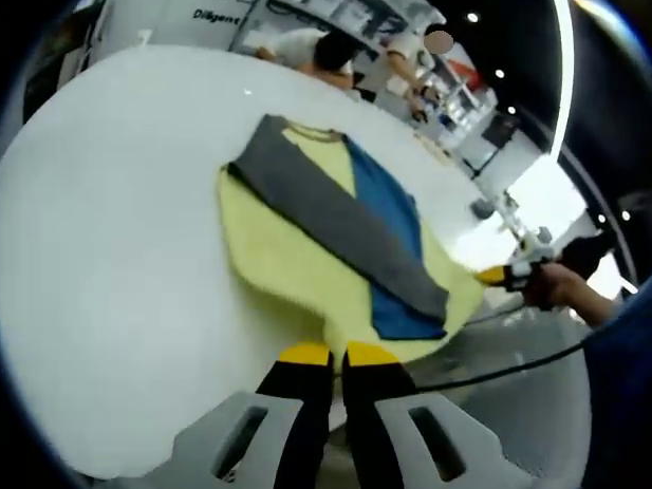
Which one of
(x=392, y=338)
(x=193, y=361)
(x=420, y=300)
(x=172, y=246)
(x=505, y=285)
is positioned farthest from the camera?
(x=505, y=285)

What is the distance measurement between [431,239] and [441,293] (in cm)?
13.1

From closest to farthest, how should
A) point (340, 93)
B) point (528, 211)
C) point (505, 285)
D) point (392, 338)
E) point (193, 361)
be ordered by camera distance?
point (193, 361) → point (392, 338) → point (505, 285) → point (340, 93) → point (528, 211)

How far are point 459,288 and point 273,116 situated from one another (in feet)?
1.39

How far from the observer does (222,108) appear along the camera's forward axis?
31.2cm

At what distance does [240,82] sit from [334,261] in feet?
1.74

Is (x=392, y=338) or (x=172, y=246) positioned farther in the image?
(x=392, y=338)

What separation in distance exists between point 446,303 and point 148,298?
1.036ft

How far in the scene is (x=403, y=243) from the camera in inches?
12.00

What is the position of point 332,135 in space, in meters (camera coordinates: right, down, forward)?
(0.011, -0.227, 0.431)

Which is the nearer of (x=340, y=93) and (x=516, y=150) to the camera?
(x=340, y=93)

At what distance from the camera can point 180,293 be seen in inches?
5.25

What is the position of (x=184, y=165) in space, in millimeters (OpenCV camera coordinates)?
(-157, -86, 201)

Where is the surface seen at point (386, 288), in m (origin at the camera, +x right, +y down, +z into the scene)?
(0.062, 0.046, 0.225)

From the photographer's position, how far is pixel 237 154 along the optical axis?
0.25 meters

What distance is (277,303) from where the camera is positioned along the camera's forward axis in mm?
169

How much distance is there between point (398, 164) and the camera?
22.89 inches

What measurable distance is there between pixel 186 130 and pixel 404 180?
471mm

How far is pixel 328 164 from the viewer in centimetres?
34.4

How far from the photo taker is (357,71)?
7.652 ft

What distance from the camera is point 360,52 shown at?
6.861 feet

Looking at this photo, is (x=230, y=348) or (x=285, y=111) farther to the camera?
(x=285, y=111)

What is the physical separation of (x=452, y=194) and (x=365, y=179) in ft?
1.83
